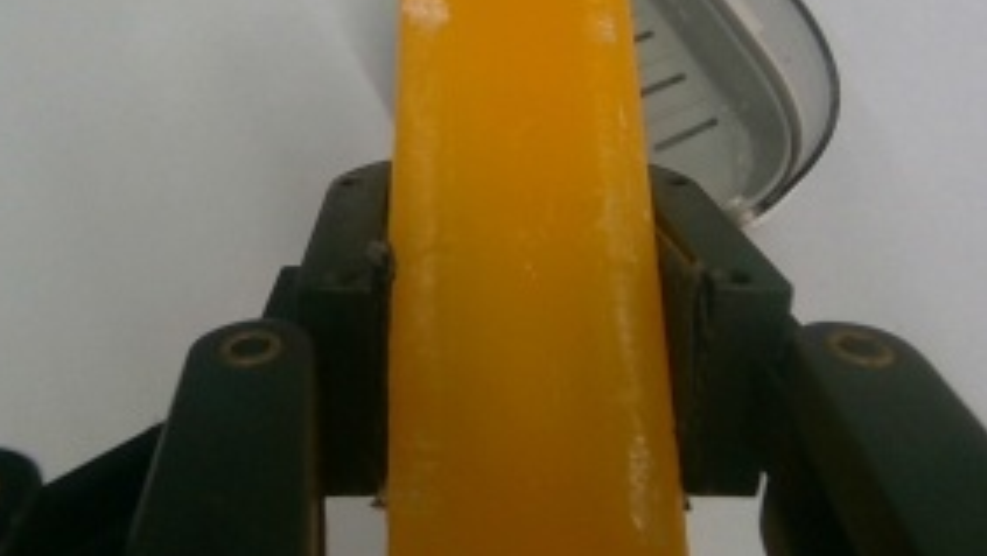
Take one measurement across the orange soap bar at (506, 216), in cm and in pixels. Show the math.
Real size: about 2.9 cm
Opposite edges: (390, 216), (649, 216)
Apparent size = 649 - 390 = 259 px
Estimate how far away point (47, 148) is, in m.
0.243
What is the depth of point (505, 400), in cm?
7.8
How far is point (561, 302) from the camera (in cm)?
8.1
